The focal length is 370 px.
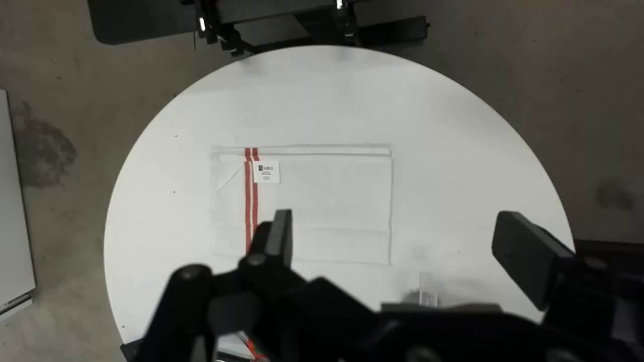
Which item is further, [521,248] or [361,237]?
[361,237]

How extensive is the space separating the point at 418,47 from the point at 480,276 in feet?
2.838

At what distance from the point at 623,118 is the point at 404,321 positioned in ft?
4.863

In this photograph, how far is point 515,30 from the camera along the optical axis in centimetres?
120.7

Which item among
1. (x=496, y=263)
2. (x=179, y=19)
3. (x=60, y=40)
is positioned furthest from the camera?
(x=60, y=40)

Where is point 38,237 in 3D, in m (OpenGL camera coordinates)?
(-1.343, -0.261, -1.745)

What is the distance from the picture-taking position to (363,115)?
0.641m

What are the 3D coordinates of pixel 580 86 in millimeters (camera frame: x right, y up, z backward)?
(839, 312, -1203)

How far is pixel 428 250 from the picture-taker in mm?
675

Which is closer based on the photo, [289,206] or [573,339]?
[573,339]

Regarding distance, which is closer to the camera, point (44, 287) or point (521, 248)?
point (521, 248)

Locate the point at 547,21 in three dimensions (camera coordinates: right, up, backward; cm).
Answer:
(72.1, 51.7, -118.9)

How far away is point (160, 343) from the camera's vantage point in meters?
0.082

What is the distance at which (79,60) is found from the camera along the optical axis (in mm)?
1497

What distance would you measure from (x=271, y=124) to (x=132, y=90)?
1091 mm

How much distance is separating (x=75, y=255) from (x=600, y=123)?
219.3 cm

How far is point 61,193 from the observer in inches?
65.62

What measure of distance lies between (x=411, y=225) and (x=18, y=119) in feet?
5.954

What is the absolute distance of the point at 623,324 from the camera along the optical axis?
0.113 metres

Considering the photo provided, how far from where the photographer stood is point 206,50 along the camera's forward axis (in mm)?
1389

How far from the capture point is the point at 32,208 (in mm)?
1715

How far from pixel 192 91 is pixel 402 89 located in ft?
1.233

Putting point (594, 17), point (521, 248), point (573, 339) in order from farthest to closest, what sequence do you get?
point (594, 17)
point (521, 248)
point (573, 339)
